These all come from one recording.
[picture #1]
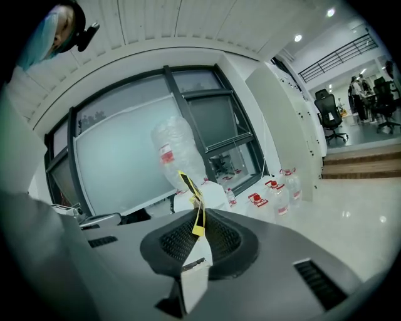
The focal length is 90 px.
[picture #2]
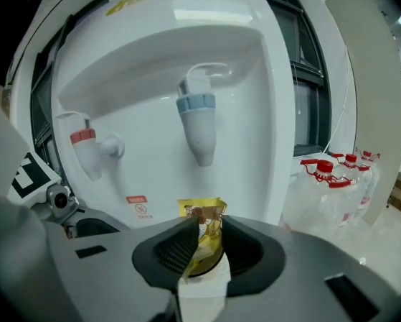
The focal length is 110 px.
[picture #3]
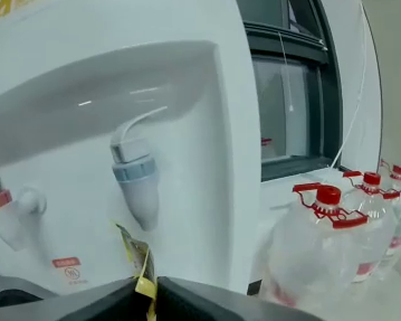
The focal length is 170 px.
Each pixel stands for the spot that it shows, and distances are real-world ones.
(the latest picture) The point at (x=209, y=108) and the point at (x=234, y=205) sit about 7.9 centimeters from each other.
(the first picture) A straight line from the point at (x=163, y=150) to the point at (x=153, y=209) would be 96.5 centimeters long.
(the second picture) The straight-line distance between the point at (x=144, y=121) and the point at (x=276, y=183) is 16.9 centimeters.
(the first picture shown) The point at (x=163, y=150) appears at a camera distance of 53.4 centimeters.
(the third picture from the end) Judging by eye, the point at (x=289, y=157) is 98.8 centimeters from the camera.
